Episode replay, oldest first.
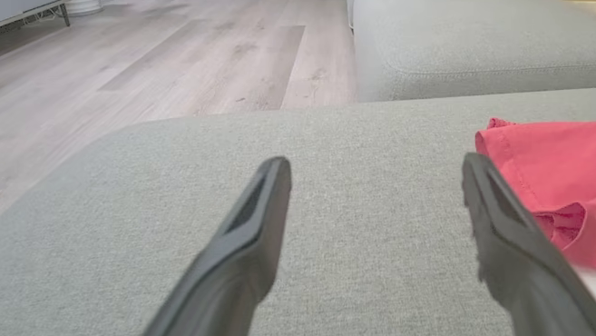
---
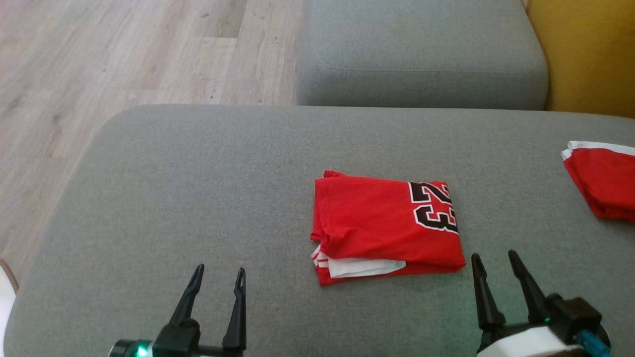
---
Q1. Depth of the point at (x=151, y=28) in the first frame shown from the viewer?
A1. The depth is 266 centimetres.

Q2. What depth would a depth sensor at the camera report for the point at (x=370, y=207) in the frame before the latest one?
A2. It's about 33 centimetres away.

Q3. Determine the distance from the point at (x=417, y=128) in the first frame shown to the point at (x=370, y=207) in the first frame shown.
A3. roughly 14 centimetres

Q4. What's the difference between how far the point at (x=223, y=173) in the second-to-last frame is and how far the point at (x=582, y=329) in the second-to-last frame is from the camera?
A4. By about 35 centimetres.

